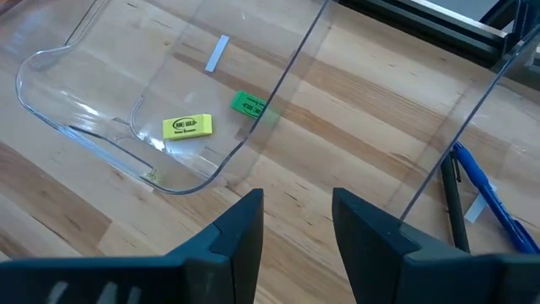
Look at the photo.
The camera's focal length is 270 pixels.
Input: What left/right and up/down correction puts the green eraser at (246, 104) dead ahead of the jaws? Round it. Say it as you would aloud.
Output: left by four centimetres, up by zero centimetres
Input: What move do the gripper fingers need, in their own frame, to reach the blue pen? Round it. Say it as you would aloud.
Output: right by twenty centimetres, down by nine centimetres, forward by nine centimetres
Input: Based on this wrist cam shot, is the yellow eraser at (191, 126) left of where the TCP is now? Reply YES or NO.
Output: YES
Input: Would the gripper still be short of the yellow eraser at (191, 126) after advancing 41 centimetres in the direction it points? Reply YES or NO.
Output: NO
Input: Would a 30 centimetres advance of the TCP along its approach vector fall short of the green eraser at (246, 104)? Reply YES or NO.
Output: NO
